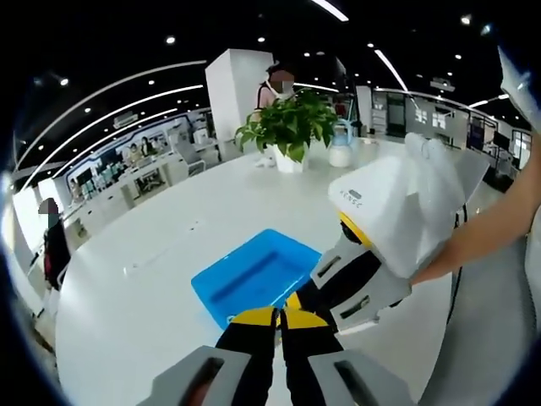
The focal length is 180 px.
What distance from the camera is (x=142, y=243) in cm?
43.9

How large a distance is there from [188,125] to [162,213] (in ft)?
15.484

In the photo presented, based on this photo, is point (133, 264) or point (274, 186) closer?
point (133, 264)

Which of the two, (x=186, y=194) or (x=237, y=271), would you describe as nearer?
(x=237, y=271)

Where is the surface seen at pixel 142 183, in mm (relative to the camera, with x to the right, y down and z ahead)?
(-3219, -830, 3225)

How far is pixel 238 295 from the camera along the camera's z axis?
271mm

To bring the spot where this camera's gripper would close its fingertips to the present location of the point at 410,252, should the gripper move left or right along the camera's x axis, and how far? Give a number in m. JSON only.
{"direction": "right", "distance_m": 0.066}

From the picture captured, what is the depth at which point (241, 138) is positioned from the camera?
24.41 inches

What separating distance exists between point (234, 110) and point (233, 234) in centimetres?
291.8

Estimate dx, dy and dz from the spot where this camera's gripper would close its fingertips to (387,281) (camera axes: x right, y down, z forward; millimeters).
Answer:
(77, -12, -7)

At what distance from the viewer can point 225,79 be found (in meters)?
2.276

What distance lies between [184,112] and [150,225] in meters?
4.880

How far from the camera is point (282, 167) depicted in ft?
2.427

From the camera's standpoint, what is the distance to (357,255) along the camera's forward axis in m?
0.141

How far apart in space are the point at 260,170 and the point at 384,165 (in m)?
0.774

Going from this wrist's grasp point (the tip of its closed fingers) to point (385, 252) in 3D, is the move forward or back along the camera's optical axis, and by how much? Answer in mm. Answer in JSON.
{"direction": "back", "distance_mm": 37}

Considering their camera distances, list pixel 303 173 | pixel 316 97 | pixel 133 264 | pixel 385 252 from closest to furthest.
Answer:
pixel 385 252, pixel 133 264, pixel 316 97, pixel 303 173

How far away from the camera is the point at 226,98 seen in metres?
2.508

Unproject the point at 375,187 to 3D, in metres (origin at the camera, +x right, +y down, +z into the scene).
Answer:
(0.051, -0.017, 0.084)

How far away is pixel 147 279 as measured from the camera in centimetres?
31.4

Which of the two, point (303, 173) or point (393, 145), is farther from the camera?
point (393, 145)

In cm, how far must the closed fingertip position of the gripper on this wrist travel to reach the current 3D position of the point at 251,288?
18.5

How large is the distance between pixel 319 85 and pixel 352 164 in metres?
5.154

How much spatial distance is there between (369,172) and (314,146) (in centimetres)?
114.2

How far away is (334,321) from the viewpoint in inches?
4.93

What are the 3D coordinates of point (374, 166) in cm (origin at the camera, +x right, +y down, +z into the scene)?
(5.6, -3.1, 9.1)

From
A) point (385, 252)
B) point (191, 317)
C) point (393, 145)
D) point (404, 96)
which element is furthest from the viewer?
point (404, 96)
